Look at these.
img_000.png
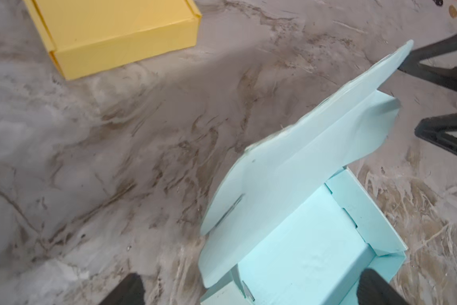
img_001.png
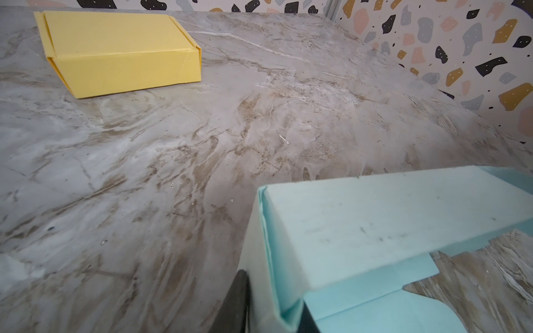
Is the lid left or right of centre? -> Left.
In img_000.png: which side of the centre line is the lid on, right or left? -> Right.
